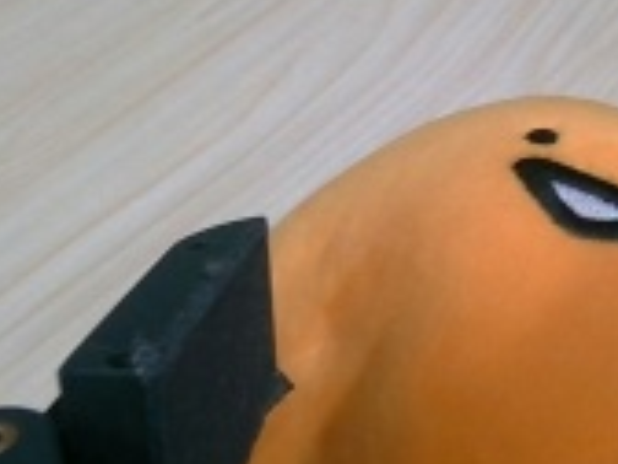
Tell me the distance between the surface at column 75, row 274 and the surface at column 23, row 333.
Around 0.9 in.

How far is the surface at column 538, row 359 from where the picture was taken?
It's 3.4 in away.

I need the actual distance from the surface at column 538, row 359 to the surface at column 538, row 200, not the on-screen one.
Close to 1.0 in.

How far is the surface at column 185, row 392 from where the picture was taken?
2.9 in, roughly.

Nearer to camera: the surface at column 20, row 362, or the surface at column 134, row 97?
That's the surface at column 20, row 362.

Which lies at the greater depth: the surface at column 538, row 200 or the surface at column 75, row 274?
The surface at column 75, row 274 is the farther one.

